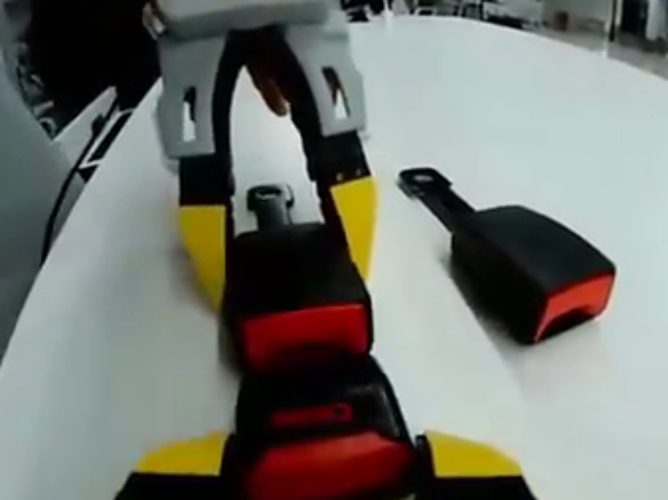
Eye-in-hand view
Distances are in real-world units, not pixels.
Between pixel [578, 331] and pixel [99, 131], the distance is 0.796 m.
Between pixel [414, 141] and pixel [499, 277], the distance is 0.198 m.
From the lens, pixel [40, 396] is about 0.133 m away.
